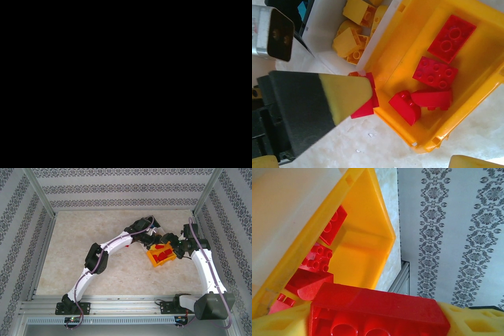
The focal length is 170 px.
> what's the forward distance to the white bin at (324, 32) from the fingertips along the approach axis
233 mm
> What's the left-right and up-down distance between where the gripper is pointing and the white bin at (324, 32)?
left 61 mm, up 46 mm
